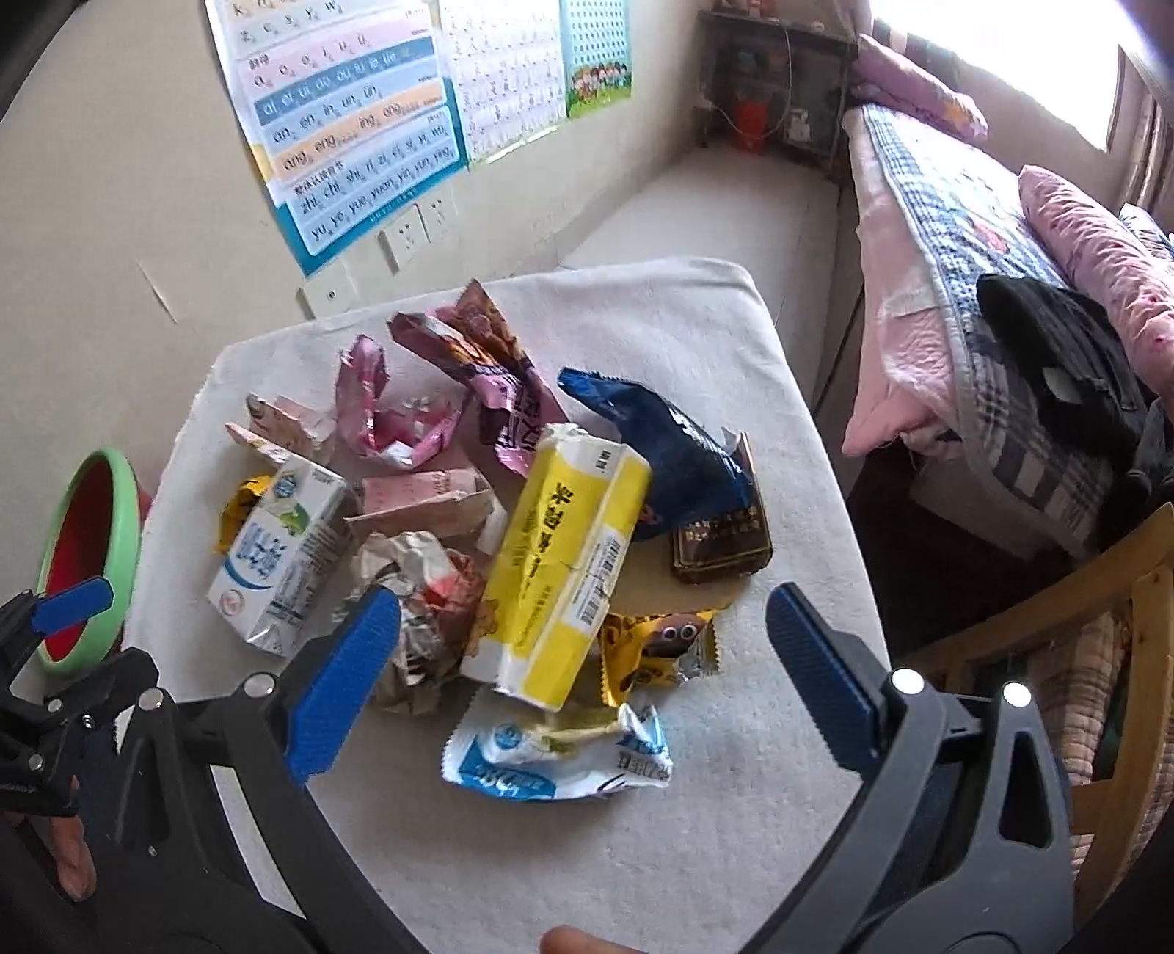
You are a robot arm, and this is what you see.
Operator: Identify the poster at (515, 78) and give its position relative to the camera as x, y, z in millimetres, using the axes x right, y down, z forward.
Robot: (-142, -786, 669)
